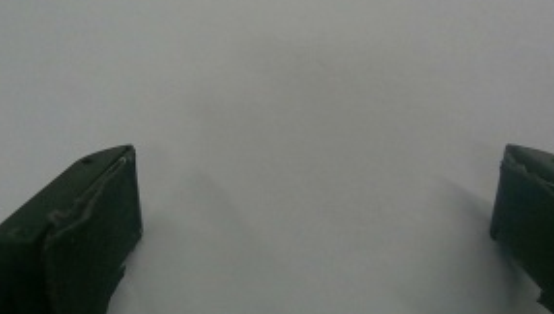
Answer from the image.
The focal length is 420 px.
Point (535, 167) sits 7.4 cm from the camera.
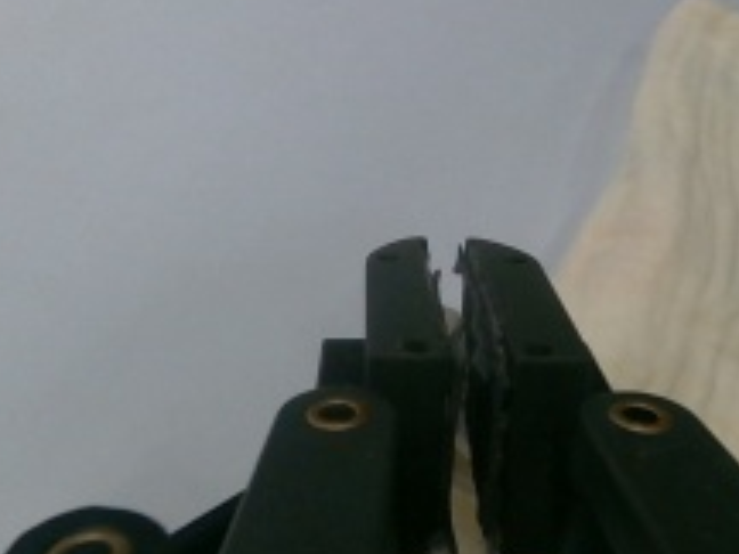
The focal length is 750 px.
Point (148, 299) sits 20.1 cm from the camera.
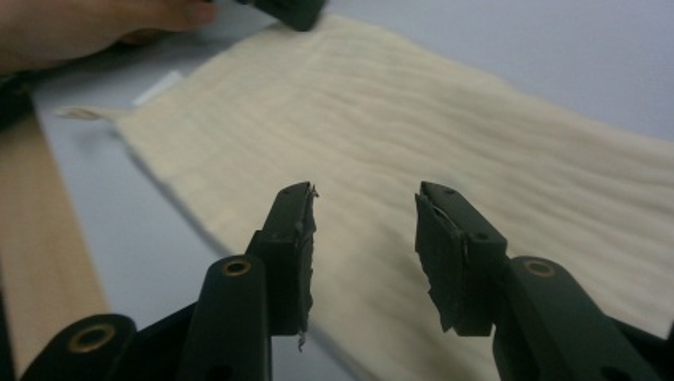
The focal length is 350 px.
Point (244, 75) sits 20.7 cm from the camera.
